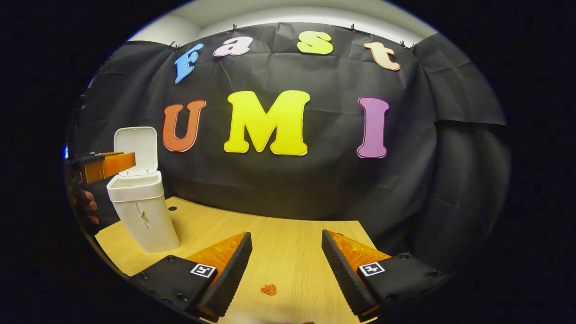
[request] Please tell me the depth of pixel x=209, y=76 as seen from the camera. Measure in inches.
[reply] about 22.4 in
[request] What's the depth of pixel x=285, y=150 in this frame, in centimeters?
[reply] about 58.7 cm
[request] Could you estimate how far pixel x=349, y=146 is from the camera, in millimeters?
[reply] about 572 mm
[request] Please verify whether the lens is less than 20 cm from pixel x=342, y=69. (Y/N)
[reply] N
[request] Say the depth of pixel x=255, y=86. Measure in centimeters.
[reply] about 58.1 cm
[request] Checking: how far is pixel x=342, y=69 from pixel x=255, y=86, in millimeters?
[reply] about 436 mm
